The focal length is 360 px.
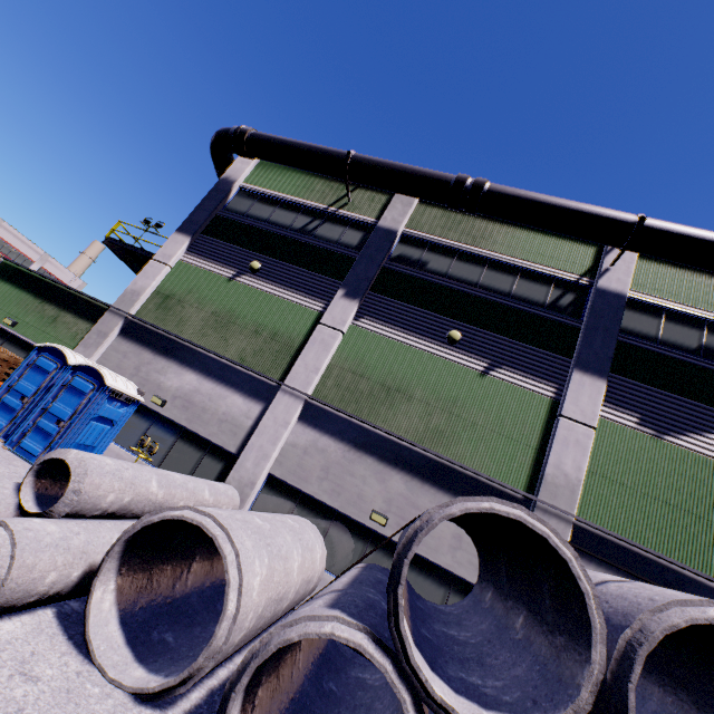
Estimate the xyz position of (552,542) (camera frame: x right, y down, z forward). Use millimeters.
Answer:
(1996, 1893, 3639)

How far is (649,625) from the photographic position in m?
3.33

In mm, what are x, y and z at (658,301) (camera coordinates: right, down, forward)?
(9767, -1787, 11555)

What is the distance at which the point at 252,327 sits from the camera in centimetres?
1294

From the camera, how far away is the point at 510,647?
4695mm

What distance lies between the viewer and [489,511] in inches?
151

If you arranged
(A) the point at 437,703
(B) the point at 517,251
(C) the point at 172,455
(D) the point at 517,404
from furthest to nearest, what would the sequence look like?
(B) the point at 517,251
(C) the point at 172,455
(D) the point at 517,404
(A) the point at 437,703

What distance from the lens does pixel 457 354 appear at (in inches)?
456

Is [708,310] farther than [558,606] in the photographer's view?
Yes

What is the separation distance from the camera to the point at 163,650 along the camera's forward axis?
5.00m

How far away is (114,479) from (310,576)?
4.52m

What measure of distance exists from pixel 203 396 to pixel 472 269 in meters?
10.5

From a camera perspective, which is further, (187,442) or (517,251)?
(517,251)

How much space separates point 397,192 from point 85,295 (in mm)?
12922

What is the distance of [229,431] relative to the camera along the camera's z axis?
448 inches

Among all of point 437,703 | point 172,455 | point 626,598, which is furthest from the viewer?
point 172,455

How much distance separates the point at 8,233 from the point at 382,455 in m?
75.1

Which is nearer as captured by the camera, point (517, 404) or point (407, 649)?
point (407, 649)

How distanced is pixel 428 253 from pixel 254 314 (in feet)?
22.7

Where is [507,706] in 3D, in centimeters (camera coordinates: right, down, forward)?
(147, 343, 350)

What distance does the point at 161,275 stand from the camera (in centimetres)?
1429

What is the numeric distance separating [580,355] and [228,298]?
1225 centimetres

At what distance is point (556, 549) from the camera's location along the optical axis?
362cm
